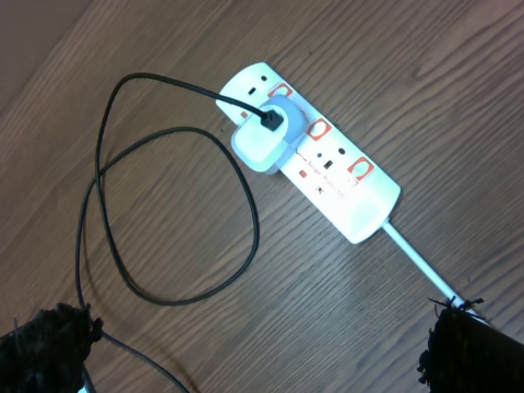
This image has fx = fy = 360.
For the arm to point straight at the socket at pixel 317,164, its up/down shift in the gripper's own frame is 0.04m down.
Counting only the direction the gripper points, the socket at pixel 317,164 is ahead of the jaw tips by 0.24m.
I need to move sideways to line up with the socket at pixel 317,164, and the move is 0.05m to the right.
